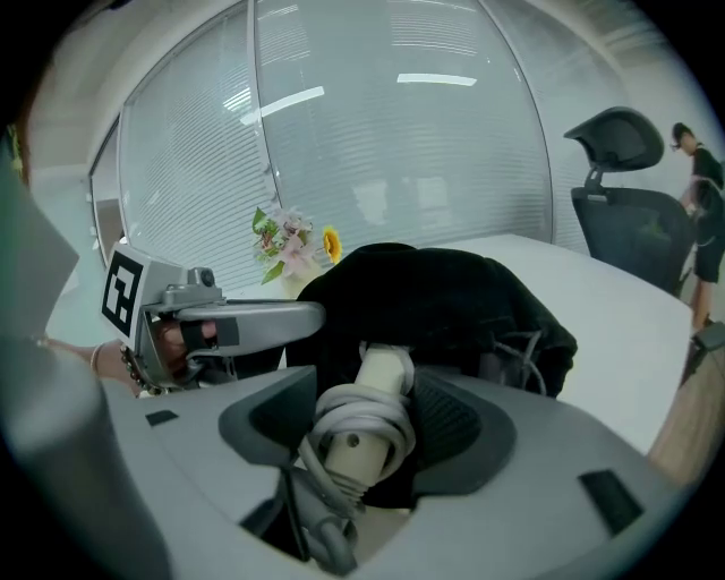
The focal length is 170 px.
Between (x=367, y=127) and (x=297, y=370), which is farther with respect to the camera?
(x=367, y=127)

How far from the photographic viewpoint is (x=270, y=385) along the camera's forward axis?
6.1 centimetres

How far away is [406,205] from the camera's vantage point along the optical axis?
0.515 m

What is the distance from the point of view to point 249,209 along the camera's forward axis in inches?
19.59

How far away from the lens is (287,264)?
303 mm

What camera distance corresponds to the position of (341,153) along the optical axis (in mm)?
450

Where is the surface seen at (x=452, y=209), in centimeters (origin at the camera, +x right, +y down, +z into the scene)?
(30.2, -26.2, 51.4)

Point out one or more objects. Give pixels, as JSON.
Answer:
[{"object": "handle", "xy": [380, 381]}, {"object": "bag", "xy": [443, 293]}, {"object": "black office chair", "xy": [630, 227]}]

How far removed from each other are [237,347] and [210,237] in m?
0.722

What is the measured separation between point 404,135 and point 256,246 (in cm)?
54.3

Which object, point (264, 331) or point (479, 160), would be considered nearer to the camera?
point (264, 331)

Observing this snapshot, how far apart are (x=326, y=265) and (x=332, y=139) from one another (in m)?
0.411

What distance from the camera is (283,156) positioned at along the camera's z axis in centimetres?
44.4

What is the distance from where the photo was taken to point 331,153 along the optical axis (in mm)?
449

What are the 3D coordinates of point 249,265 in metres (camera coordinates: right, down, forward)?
(-0.430, -0.076, 0.571)

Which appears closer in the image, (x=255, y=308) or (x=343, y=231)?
(x=255, y=308)

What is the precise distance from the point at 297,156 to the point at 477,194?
2.023ft

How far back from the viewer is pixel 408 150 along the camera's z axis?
44.4 cm
